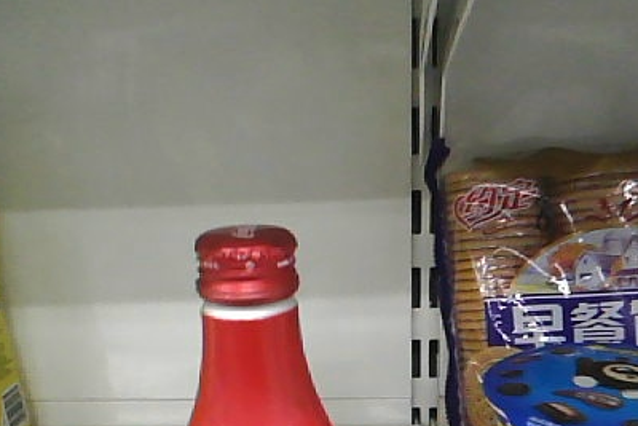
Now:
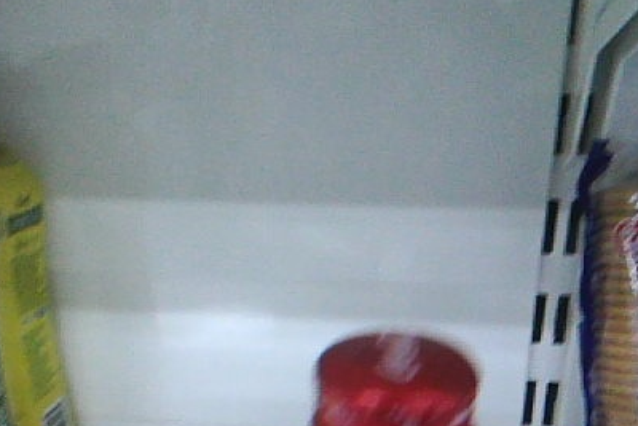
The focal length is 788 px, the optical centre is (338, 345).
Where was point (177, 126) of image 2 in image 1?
[105, 144]
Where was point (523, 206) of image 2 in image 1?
[393, 196]
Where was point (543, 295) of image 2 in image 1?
[417, 268]
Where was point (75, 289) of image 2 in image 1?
[23, 289]
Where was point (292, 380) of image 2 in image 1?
hidden
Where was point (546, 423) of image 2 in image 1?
[431, 375]
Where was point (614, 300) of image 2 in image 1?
[459, 258]
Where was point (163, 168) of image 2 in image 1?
[95, 180]
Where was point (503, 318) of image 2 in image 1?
[387, 288]
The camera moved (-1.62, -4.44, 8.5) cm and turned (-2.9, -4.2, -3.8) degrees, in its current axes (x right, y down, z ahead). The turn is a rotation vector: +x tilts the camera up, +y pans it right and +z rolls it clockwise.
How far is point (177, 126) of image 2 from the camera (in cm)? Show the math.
In image 1: (105, 144)
Lens distortion: small
Without the rotation = (105, 144) rotated by (2.9, 4.2, 3.8) degrees = (179, 92)
Shift in y = 92 − 126 = -34 px
Pixels from centre = 92 − 345 = -253 px
Depth = (focal length × move down − pixels from centre × move ahead) / shift = (788 × (-4.44) − (-253) × 8.5) / (-34) = (-3498.72 − (-2150.5)) / (-34) = -1348.22 / (-34) = 39.7 cm
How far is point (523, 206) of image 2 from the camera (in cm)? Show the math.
In image 1: (393, 196)
Lens distortion: small
Without the rotation = (393, 196) rotated by (2.9, 4.2, 3.8) degrees = (464, 159)
Shift in x = 464 − 523 = -59 px
Pixels from centre = 464 − 338 = 126 px
Depth = (focal length × move right − pixels from centre × move ahead) / shift = (788 × (-1.62) − 126 × 8.5) / (-59) = (-1276.56 − 1071) / (-59) = -2347.56 / (-59) = 39.8 cm
